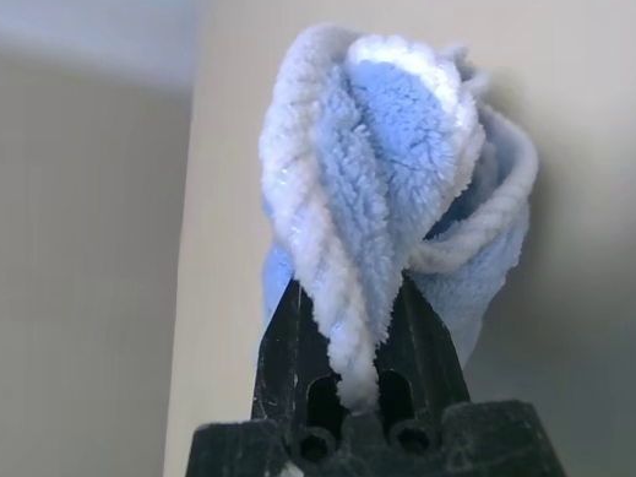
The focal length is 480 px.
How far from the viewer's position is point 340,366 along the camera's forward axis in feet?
0.262

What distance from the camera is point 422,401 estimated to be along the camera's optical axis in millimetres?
74

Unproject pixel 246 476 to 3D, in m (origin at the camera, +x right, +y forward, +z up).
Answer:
(-0.009, 0.063, -0.031)

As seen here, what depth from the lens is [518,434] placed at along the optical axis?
0.215 ft

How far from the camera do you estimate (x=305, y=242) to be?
0.295 ft

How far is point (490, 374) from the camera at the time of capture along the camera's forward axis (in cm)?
18.3

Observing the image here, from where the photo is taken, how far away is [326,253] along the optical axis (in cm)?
8.8

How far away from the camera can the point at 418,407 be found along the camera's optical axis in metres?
0.073

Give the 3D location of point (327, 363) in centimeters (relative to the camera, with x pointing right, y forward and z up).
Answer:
(0.2, 8.1, -2.1)

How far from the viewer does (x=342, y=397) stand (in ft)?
0.258

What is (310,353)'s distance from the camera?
0.271 ft
